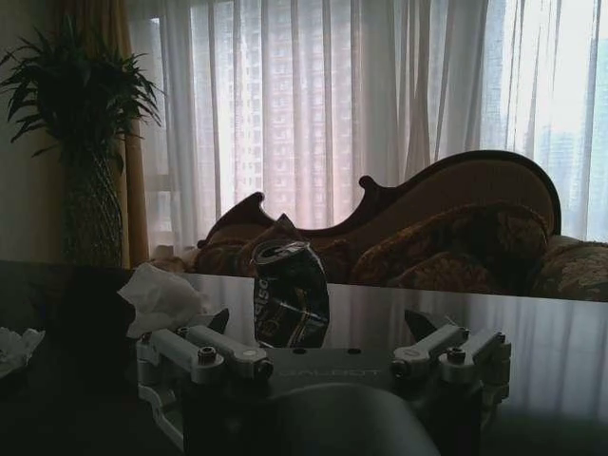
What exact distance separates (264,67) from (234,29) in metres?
0.33

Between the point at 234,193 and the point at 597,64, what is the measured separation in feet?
7.18

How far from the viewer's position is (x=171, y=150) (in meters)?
2.67

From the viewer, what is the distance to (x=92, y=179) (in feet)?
6.54

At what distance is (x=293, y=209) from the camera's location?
2.46 m

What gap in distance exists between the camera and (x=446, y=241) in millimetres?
1387

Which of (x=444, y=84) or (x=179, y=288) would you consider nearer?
(x=179, y=288)

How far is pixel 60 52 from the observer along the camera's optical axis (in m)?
1.77

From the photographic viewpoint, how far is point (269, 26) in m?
2.35

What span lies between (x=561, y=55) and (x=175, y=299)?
95.78 inches

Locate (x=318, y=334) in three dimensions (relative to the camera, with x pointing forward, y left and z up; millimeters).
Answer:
(311, -16, -88)

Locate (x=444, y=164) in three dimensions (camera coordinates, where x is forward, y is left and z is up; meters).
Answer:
(1.620, -0.635, 0.288)

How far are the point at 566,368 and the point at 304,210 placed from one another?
2.18 meters

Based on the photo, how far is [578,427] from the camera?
0.715 ft

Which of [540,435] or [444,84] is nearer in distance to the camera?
[540,435]

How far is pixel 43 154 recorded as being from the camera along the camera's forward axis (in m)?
2.52

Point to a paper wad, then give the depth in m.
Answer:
(162,297), 0.360 m

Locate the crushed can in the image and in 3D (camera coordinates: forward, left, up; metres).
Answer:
[290, 294], at (0.308, 0.007, -0.053)

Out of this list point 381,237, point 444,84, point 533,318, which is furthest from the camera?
point 444,84
